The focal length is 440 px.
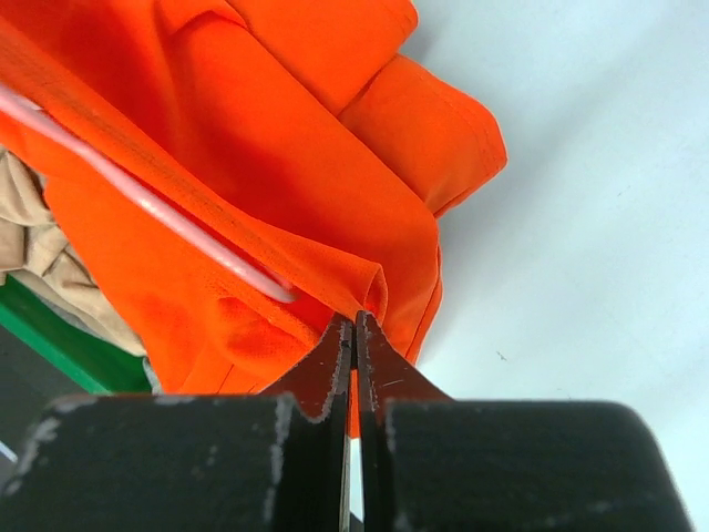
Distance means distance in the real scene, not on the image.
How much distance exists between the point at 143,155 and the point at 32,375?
11.00 inches

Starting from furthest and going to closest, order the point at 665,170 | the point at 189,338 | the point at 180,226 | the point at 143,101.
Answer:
the point at 665,170, the point at 189,338, the point at 143,101, the point at 180,226

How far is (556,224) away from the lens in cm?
27.3

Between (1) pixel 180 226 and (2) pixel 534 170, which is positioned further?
(2) pixel 534 170

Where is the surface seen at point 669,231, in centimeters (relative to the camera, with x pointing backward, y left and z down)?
(-26.7, -19.3, -2.4)

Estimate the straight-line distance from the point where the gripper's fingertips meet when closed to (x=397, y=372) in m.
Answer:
0.060

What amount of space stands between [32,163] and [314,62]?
0.158m

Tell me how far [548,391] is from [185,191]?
26.3 cm

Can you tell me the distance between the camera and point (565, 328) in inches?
11.20

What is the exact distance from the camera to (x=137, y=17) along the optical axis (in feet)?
0.585

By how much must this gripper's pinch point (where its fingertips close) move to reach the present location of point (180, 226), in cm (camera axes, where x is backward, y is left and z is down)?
(-0.3, 6.2, -3.2)

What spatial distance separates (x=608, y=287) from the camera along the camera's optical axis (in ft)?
0.909

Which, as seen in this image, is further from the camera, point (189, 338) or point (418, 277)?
point (189, 338)

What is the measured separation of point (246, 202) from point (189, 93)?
5.3cm

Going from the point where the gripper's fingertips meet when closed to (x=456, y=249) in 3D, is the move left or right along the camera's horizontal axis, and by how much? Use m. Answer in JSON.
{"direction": "right", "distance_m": 0.064}

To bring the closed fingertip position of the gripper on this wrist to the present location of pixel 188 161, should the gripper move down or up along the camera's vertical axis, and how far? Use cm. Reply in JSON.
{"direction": "up", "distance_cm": 6.3}

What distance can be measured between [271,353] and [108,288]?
0.114 metres

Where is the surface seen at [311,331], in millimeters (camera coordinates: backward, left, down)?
(-160, 18, 23)

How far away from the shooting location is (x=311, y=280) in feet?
0.482

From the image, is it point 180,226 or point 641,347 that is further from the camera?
point 641,347

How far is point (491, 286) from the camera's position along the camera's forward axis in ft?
0.932

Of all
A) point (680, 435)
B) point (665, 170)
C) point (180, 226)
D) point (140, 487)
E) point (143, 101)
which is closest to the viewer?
point (140, 487)

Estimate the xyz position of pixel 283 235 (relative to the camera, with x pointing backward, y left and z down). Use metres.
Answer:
(-0.155, 0.027, -0.012)

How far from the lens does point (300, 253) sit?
15.3 centimetres

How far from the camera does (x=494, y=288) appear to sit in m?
0.284

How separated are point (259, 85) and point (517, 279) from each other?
19.5 cm

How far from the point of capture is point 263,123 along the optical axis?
18.6 cm
